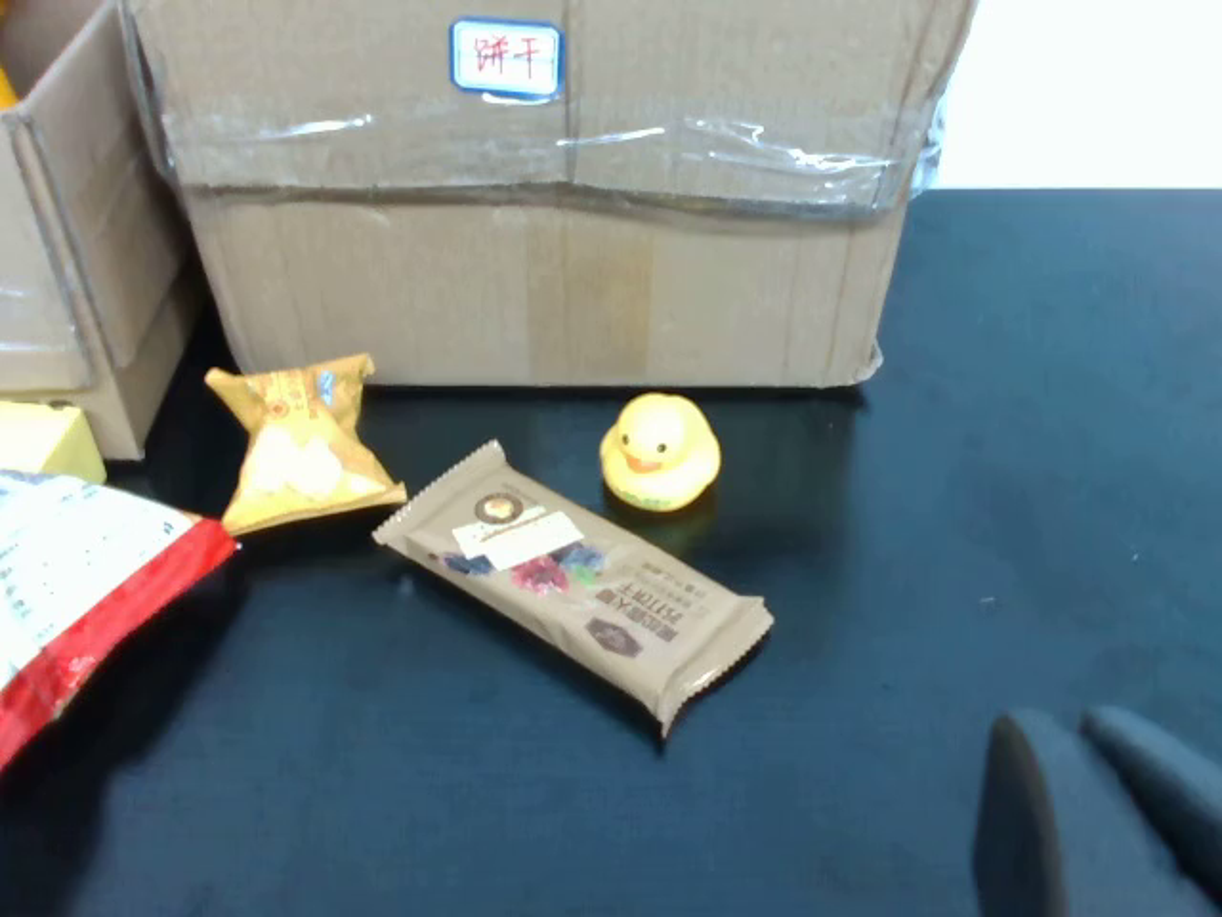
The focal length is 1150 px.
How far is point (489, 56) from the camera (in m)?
0.398
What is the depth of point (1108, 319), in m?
0.561
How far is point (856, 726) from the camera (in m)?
0.385
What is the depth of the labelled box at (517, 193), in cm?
43.3
